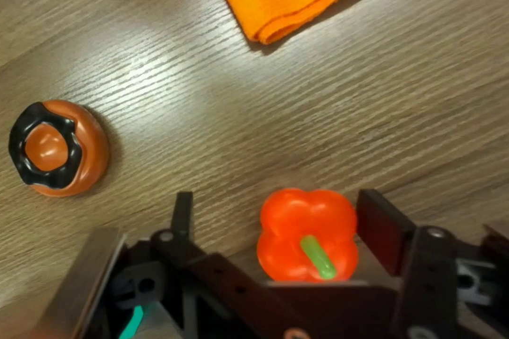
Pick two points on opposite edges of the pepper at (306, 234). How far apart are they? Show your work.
True size ≈ 4.6 cm
Edge pixels: (261, 233), (354, 237)
Size in the image = √((354 - 261)² + (237 - 233)²) = 93 px
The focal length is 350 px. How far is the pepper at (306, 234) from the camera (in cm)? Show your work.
Distance from the camera = focal length × true size / size in the image = 350 × 4.6 / 93 = 17.3 cm
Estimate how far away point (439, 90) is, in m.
0.20
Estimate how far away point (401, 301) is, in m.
0.08
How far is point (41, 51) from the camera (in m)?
0.23
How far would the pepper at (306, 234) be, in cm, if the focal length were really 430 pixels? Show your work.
Distance from the camera = focal length × true size / size in the image = 430 × 4.6 / 93 = 21.3 cm
